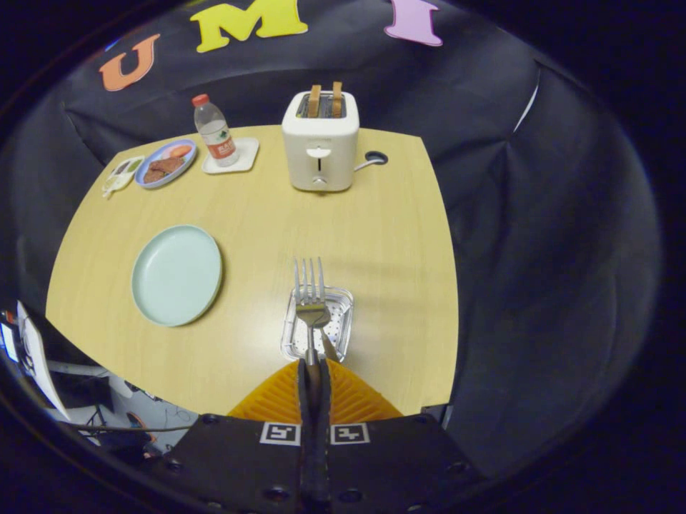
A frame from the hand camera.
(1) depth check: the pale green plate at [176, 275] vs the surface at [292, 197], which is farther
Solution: the surface at [292, 197]
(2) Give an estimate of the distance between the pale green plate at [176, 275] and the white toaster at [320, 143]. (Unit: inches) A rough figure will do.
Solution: approximately 14 inches
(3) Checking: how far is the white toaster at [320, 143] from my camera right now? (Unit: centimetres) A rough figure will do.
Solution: approximately 32 centimetres
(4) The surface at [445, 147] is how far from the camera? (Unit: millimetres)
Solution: approximately 679 millimetres
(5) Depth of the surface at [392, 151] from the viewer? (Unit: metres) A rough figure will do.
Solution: approximately 0.54 metres
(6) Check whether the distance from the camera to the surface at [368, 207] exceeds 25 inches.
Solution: no
